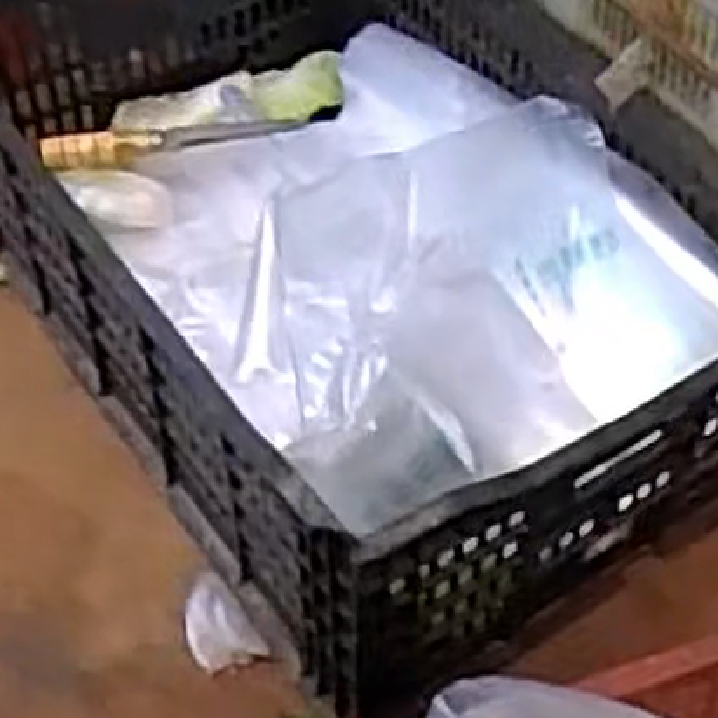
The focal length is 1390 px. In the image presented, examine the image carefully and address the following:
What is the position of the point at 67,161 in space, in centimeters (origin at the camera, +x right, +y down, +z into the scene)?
(-22.5, -15.3, 109.9)

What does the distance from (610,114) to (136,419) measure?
1.326ft

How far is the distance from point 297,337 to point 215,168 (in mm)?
290

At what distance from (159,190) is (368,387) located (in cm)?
30.8

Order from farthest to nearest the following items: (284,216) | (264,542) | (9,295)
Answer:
(9,295) > (284,216) > (264,542)

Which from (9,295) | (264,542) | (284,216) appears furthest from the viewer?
(9,295)

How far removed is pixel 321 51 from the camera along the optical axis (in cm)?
122.1

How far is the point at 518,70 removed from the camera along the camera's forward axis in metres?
1.082

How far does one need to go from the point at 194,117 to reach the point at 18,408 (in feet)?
0.891

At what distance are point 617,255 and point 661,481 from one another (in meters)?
0.175

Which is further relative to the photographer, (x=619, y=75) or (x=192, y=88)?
(x=192, y=88)

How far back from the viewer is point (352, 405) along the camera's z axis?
0.852 meters

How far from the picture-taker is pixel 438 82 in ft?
3.739

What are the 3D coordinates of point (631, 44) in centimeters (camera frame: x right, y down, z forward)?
(18.6, -21.4, 93.9)

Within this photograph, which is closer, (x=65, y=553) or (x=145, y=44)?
(x=65, y=553)

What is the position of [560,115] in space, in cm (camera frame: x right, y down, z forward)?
(13.7, -16.6, 94.5)

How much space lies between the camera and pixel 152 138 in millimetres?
1112

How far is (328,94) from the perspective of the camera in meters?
1.237

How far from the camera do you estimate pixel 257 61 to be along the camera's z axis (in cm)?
125.0

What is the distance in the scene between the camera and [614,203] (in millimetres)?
973

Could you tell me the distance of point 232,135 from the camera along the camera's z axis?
3.643 feet

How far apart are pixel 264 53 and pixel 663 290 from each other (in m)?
0.469

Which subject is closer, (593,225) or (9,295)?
(593,225)
